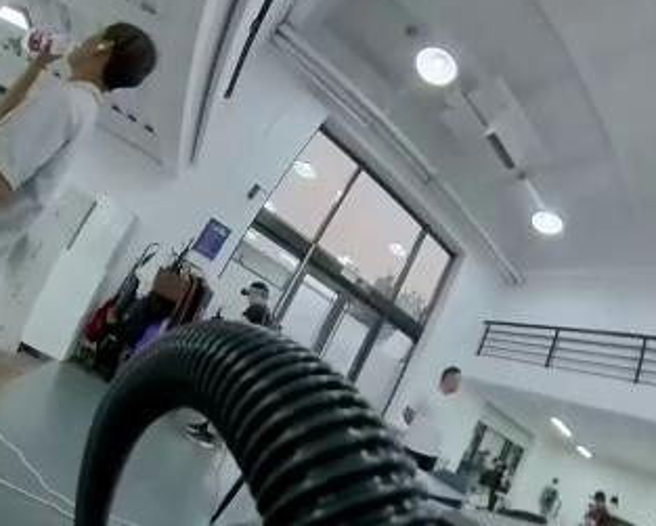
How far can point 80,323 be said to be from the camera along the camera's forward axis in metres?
2.858

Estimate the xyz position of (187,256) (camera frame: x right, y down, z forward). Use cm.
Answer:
(-167.4, -12.6, 377.3)

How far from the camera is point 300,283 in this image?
473.7 cm

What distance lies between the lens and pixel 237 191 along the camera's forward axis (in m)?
4.222

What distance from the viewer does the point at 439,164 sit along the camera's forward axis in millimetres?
5371

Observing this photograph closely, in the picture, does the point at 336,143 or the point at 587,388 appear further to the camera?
the point at 336,143

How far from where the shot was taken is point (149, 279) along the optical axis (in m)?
3.177

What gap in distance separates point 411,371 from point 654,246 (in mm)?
4698

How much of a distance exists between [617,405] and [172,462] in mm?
5202

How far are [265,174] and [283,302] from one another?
5.799ft

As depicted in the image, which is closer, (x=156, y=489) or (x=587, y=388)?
(x=156, y=489)

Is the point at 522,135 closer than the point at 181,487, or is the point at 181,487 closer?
the point at 181,487

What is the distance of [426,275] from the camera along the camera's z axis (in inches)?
227.80

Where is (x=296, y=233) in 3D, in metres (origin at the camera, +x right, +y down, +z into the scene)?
(-0.455, -0.431, 4.743)

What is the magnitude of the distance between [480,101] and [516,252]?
3050 mm

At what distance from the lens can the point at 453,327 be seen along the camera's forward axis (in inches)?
214.85

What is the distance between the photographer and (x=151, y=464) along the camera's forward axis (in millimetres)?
1697

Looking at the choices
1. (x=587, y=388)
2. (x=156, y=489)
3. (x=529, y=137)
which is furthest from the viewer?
(x=529, y=137)

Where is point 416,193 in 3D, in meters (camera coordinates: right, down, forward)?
(1.458, -1.214, 5.376)

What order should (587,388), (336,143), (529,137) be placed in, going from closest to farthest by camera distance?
(587,388) → (529,137) → (336,143)

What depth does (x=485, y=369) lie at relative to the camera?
16.688ft

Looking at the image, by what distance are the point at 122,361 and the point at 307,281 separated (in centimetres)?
269.7

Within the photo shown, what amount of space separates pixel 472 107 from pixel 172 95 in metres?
3.827
